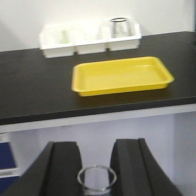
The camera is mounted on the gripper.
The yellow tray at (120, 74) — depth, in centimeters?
Roughly 103.8 cm.
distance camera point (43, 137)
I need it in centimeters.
Looks like 129.9 cm.
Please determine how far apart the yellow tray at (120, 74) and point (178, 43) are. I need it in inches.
About 17.0 in.
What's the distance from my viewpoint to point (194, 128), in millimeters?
Roughly 1034 mm from the viewpoint.
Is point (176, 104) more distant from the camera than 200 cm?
No
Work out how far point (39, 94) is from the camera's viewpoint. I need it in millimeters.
949 mm or so.
